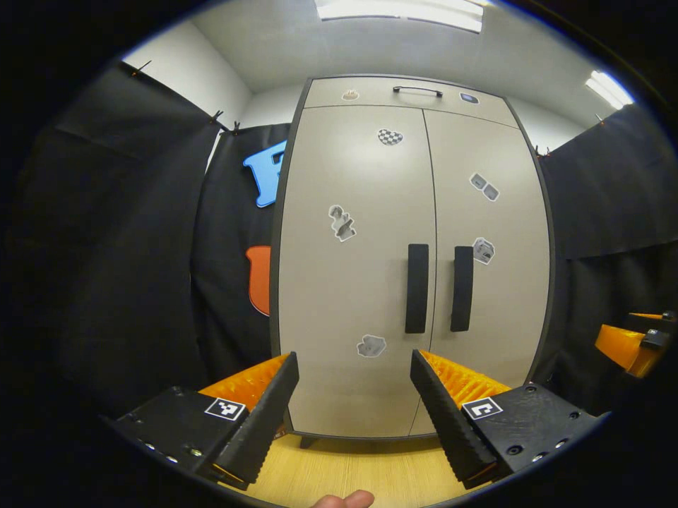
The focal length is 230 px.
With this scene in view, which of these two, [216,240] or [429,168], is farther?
[216,240]

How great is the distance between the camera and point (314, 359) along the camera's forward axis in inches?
12.74

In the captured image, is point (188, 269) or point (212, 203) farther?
point (212, 203)

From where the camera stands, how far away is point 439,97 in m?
0.334

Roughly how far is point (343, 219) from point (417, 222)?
0.362 ft

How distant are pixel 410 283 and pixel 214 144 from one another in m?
1.047

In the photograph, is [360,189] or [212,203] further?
[212,203]

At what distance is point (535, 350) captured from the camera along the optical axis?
0.879ft

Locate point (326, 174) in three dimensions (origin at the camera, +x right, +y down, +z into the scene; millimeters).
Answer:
(-22, -144, 342)

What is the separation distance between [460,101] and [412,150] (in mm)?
225

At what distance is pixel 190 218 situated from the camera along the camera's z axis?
697 mm

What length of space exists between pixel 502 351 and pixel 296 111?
25.30 inches

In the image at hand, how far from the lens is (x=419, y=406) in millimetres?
299

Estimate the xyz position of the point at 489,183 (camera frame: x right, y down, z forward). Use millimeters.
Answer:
(251, -138, 303)

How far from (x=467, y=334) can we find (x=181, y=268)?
841mm

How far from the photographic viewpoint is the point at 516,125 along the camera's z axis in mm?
303

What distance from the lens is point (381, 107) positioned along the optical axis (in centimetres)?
34.5

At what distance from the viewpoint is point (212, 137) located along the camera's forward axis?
74.8 cm

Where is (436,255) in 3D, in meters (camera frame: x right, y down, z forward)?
(0.143, 0.003, 0.313)

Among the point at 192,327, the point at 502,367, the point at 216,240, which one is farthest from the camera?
the point at 216,240

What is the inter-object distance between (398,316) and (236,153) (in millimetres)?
961

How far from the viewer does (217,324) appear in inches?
28.71

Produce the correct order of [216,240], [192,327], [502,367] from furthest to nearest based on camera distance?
[216,240] → [192,327] → [502,367]
